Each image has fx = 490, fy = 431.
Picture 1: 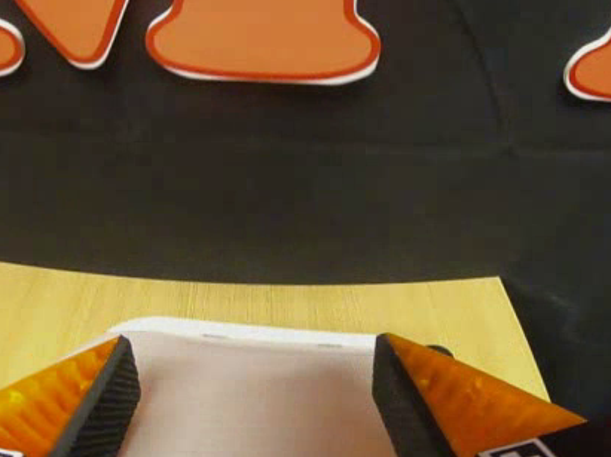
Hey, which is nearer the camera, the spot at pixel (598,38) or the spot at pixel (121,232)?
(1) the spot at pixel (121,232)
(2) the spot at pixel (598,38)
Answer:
2
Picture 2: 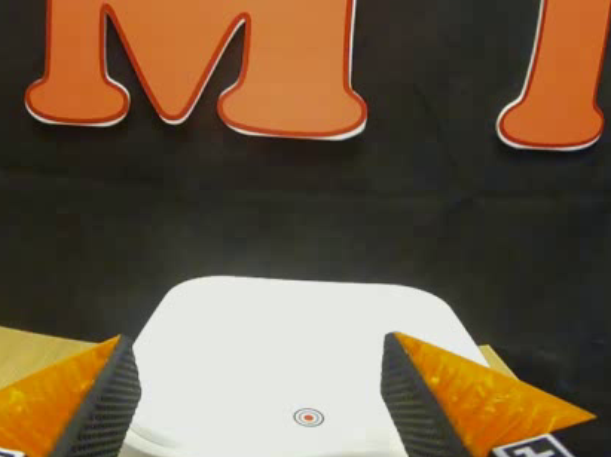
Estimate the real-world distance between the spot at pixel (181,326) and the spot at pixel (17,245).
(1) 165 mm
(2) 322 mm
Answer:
2
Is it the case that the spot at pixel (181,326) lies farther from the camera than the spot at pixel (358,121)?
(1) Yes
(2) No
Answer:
2
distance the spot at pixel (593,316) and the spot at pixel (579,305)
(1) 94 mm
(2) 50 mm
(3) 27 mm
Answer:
2
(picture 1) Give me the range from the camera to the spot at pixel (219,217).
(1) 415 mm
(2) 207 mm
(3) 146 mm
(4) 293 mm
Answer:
1
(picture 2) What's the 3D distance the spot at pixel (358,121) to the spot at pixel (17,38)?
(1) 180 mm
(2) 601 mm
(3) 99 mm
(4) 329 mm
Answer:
4
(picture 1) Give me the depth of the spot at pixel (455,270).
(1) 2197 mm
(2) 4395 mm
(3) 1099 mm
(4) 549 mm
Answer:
4
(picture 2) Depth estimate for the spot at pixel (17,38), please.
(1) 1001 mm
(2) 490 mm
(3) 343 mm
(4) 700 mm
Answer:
3
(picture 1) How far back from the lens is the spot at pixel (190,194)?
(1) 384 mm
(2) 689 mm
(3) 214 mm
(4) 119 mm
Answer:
1
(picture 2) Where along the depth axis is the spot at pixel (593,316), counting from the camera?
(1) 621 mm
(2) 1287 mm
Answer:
1
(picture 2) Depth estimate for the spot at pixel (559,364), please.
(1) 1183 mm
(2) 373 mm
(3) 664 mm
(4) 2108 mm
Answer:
3
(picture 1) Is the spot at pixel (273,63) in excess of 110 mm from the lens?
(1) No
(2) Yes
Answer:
2
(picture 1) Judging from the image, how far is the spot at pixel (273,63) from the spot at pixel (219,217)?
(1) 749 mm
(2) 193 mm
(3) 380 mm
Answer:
2
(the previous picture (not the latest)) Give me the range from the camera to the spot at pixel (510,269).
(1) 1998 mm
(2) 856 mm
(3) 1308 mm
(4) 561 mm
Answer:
4
